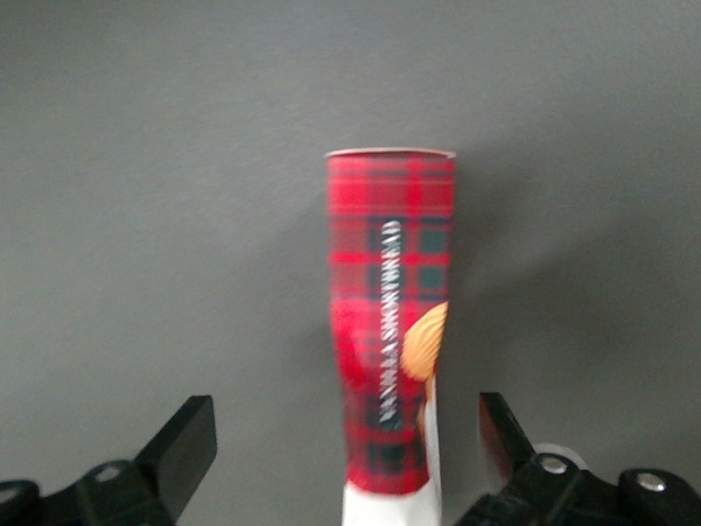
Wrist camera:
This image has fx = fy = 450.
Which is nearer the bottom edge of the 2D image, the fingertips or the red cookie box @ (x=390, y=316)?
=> The fingertips.
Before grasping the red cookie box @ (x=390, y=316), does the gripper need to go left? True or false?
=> False.
